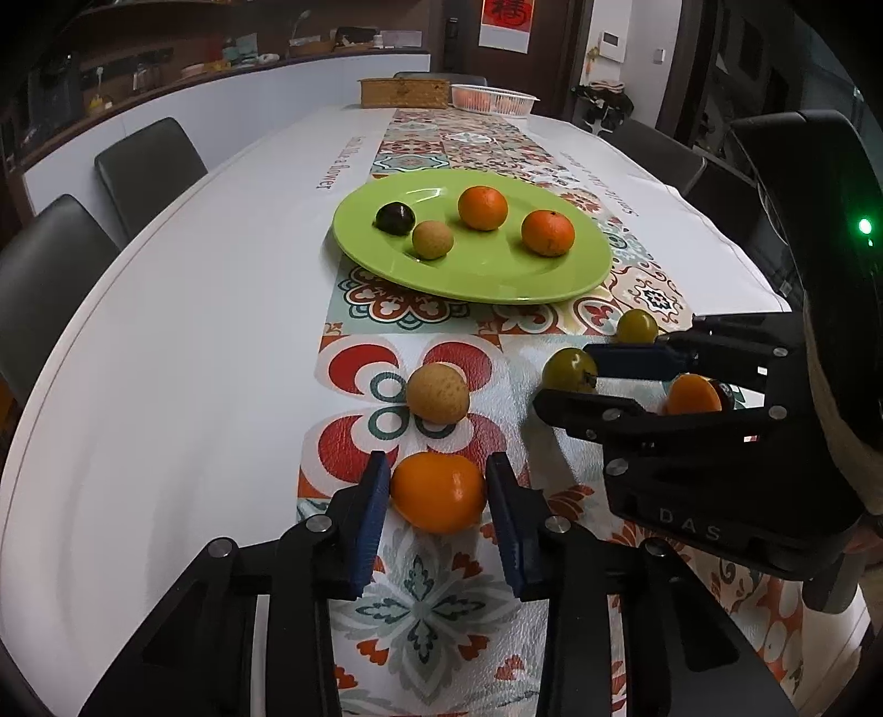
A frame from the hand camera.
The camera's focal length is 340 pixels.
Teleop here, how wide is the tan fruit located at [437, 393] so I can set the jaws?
approx. 2.7 centimeters
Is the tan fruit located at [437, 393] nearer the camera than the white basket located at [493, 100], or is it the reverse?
the tan fruit
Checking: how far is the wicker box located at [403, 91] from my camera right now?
approx. 70.1 centimeters
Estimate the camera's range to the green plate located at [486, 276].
approx. 20.9 centimeters
